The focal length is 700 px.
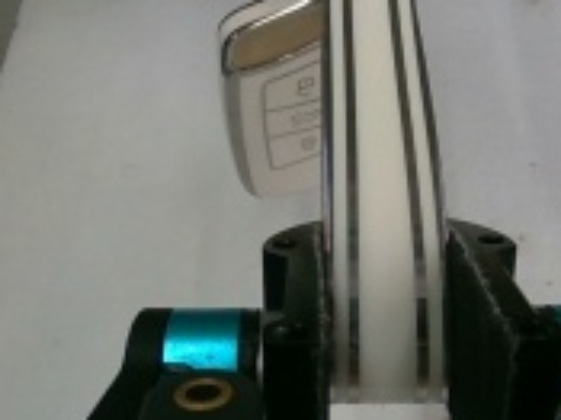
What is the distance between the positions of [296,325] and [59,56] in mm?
272

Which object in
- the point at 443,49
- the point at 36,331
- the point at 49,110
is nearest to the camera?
the point at 36,331

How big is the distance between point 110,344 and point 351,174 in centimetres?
16.6

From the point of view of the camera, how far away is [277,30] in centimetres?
15.5

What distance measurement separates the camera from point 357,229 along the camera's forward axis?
0.084 m

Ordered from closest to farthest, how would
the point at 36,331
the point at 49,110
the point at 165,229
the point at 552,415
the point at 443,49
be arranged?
the point at 552,415 → the point at 36,331 → the point at 165,229 → the point at 49,110 → the point at 443,49

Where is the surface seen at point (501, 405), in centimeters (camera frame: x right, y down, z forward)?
(2.3, 2.0, 7.0)

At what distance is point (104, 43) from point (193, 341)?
0.882ft

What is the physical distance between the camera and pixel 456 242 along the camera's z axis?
0.276 feet

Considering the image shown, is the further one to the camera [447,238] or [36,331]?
[36,331]

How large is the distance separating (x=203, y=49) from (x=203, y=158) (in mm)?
62

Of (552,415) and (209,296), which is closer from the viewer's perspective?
(552,415)

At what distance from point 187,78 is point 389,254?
0.237 m

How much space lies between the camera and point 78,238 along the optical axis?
0.258 m

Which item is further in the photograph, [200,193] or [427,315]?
[200,193]

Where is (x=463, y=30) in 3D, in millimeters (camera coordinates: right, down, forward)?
(85, -83, 326)

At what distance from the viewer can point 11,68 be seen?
0.308 metres

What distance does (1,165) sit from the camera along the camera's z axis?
0.911 ft

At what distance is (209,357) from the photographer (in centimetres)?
7.3

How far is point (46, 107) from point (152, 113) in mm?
44

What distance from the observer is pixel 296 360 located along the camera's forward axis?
2.72 inches

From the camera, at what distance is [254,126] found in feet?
0.560

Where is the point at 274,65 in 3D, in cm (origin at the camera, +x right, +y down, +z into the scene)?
(-0.1, -3.3, 16.2)
